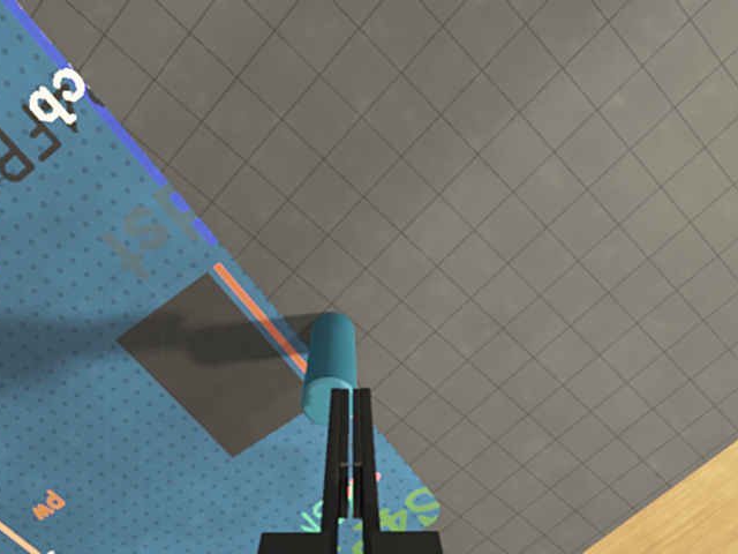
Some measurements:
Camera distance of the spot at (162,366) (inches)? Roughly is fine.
The camera is 9 inches from the spot at (162,366).
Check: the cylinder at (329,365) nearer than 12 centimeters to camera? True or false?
false
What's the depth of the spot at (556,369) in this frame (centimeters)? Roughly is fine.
About 25 centimeters from the camera.
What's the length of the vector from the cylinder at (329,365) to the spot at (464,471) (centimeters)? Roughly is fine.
14 centimeters
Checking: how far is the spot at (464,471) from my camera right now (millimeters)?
Roughly 271 millimeters.
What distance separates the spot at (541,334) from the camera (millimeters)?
Looks like 245 millimeters.
